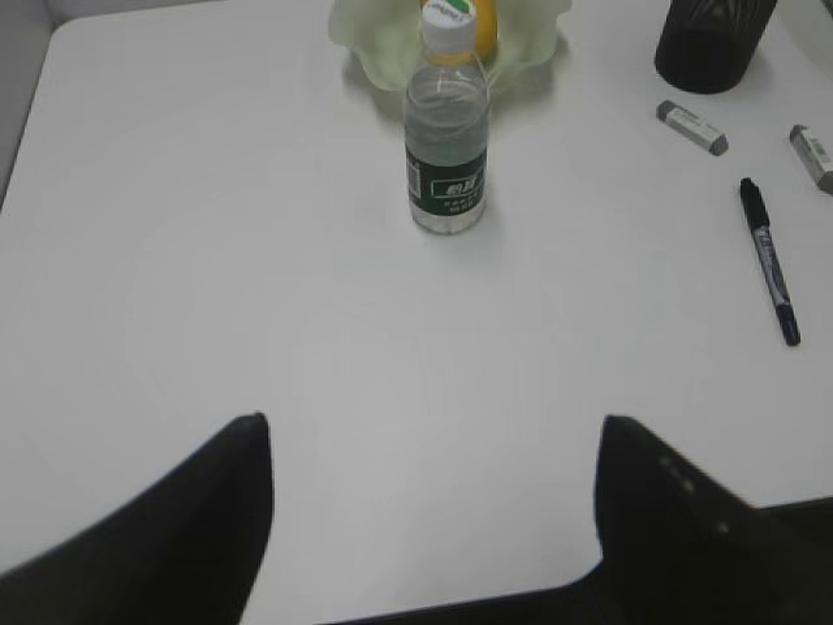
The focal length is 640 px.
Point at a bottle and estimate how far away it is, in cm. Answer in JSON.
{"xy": [447, 100], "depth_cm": 39.4}
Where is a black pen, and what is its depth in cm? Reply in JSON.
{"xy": [750, 194], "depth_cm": 48.6}
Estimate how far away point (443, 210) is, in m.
0.464
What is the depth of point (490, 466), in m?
0.395
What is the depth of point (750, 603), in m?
0.066
